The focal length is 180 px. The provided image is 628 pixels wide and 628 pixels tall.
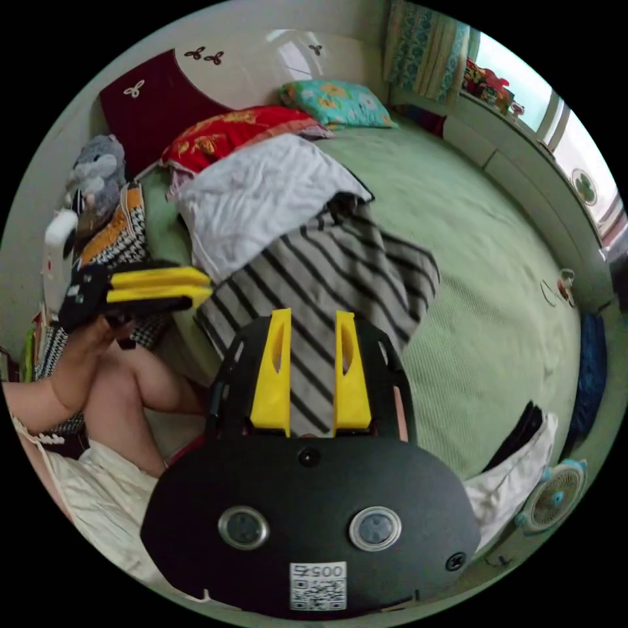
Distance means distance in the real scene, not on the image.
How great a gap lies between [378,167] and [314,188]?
351 millimetres

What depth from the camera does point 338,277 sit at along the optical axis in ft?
1.023

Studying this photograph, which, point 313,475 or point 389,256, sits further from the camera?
point 389,256

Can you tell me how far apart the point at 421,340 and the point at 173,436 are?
1.161 m

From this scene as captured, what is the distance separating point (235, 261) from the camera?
345 mm

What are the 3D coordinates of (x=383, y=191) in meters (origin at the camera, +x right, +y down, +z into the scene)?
(0.202, -0.373, 0.456)

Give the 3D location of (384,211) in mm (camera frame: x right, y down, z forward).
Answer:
(185, -279, 424)

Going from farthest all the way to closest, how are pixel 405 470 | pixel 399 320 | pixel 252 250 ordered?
pixel 252 250 → pixel 399 320 → pixel 405 470

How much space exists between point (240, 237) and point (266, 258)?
102 millimetres

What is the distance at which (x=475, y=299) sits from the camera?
1.155 ft

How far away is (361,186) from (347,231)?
19.9 cm

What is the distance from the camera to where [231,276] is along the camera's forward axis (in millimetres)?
313

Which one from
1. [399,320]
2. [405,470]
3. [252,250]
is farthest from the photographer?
[252,250]

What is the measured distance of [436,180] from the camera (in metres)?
0.524

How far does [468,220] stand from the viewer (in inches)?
17.90

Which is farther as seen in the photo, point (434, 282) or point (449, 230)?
point (449, 230)

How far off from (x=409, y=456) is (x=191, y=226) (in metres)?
0.528

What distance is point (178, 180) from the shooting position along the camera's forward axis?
1.402 feet

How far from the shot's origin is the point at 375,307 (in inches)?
11.16

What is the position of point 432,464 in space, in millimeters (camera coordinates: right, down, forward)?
(38, 48, 40)

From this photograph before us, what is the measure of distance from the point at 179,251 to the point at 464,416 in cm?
77.6

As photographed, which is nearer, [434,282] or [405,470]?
[405,470]

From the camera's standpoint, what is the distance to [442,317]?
34.3 centimetres
